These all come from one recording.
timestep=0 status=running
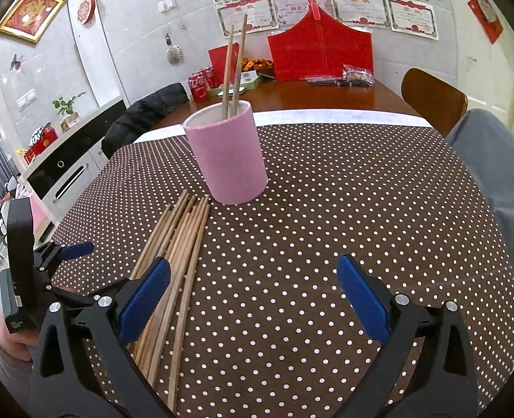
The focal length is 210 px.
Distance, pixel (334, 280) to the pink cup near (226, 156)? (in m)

0.164 m.

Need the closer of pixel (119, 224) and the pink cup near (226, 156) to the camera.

The pink cup near (226, 156).

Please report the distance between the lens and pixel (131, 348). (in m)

0.142 m.

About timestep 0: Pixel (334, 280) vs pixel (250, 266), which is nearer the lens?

Pixel (334, 280).

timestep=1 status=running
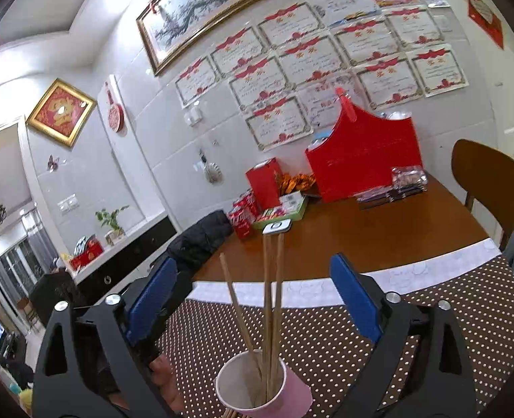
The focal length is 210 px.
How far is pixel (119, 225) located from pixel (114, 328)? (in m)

1.600 m.

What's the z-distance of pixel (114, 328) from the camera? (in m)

0.051 m.

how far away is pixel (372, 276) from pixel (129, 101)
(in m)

1.654 m.

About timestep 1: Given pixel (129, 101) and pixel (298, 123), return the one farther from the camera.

Pixel (129, 101).

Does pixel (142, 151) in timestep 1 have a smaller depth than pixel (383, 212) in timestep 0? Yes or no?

No.

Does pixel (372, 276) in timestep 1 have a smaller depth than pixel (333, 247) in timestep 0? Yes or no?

No.

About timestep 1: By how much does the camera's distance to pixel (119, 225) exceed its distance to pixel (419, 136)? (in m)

0.679 m.

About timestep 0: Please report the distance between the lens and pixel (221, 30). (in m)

0.727 m.

